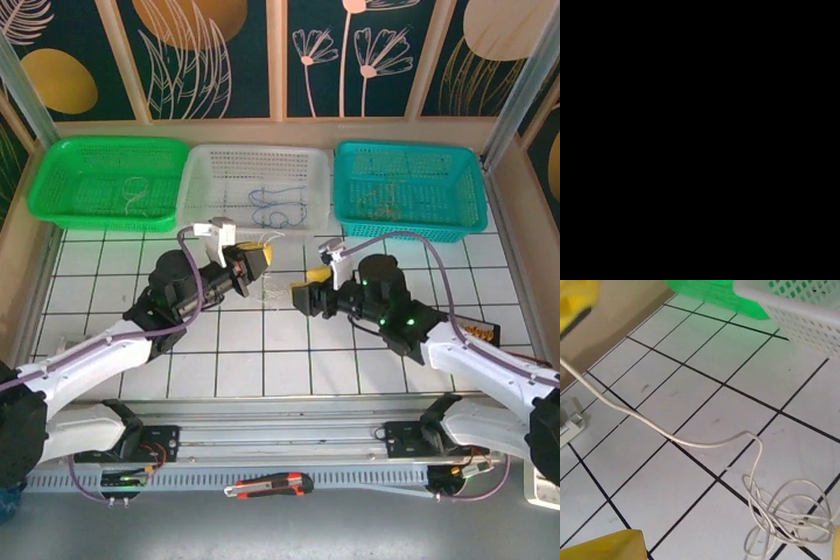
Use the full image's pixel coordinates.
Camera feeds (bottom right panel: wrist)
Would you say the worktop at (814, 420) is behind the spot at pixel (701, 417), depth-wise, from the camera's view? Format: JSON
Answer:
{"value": false}
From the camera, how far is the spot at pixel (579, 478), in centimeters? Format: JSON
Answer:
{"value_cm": 45}
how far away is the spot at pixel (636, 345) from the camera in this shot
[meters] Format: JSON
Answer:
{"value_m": 0.62}
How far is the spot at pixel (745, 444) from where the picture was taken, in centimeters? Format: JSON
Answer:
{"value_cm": 36}
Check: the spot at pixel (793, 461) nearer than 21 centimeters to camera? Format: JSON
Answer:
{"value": false}
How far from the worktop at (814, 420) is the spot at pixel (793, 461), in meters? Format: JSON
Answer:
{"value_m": 0.05}
